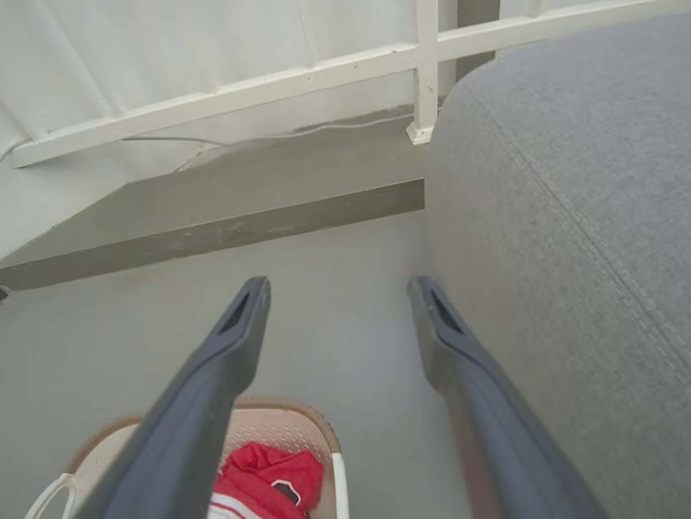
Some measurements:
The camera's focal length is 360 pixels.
How distant is the surface at <363, 268> from the surface at <23, 403>?
About 61.3 centimeters.
What distance is the surface at <386, 121> from the camera at?
About 79.8 centimeters.
How far away does the surface at <462, 228> sit from the point where this was shot?
About 30.7 centimeters.
What's the distance from my viewpoint to the surface at <59, 260>?
About 69.6 centimeters.
If you measured from the camera, would the surface at <214, 41> or the surface at <453, 233> be closer?
The surface at <453, 233>.
Checking: how far is the surface at <363, 268> from my camera right now?
About 60.7 centimeters.
Please estimate how far the surface at <453, 233> lies from the surface at <59, 260>.
About 78.6 centimeters.
